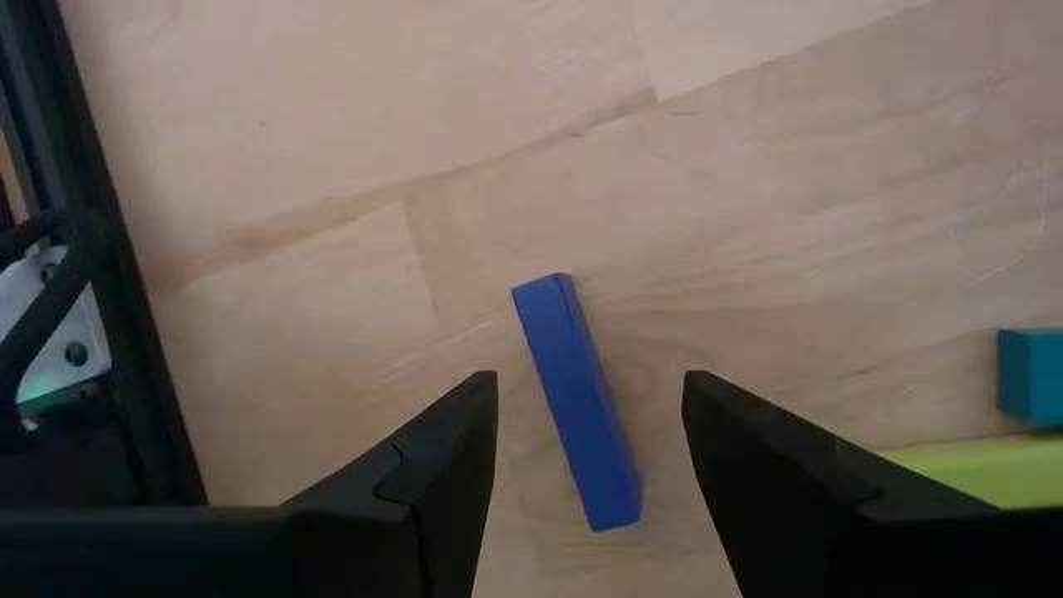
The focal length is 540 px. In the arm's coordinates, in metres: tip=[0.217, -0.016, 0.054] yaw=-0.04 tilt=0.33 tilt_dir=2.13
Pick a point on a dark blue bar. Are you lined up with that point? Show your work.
Dark blue bar: pixel (578, 401)
Going straight down, the gripper lands at: (607, 346)
Offset right in the image ≈ -0.006 m
Offset up in the image ≈ -0.013 m
Image right, in the arm's axes = (cos(yaw), sin(yaw)) = (cos(-0.04), sin(-0.04)) = (0.999, -0.040)
Image up, in the arm's axes = (-sin(yaw), cos(yaw)) = (0.040, 0.999)
Move = offset right × image right + offset up × image up = -0.006 × (0.999, -0.040) + (-0.013) × (0.040, 0.999) = (-0.007, -0.013) m
Target = tip + move = (0.217, -0.016) + (-0.007, -0.013) = (0.210, -0.029) m
Length of the move = √((-0.007)² + (-0.013)²) = 0.015 m
Lined up (within 0.02 m)? 0.015 < 0.02, so yes
